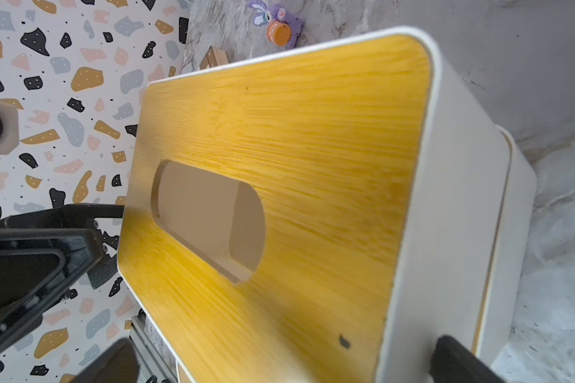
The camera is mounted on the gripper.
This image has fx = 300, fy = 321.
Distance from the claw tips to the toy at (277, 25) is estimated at 35 centimetres.
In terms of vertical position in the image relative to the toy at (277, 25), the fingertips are further down.
